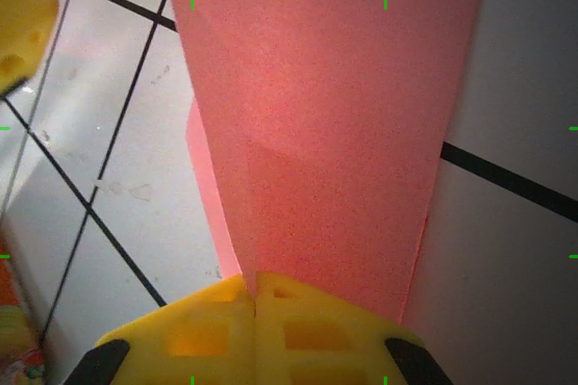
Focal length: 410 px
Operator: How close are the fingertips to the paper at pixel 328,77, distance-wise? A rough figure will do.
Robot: 64 mm
